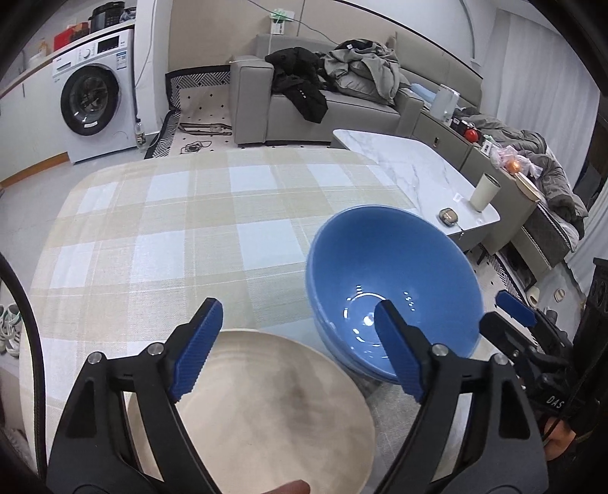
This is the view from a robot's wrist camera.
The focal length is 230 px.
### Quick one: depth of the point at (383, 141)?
About 119 cm

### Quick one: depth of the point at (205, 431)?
About 17 cm

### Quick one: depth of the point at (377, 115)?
About 191 cm

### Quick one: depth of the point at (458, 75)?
About 229 cm

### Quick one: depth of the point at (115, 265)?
About 29 cm

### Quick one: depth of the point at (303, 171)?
About 56 cm

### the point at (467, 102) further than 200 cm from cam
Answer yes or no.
Yes

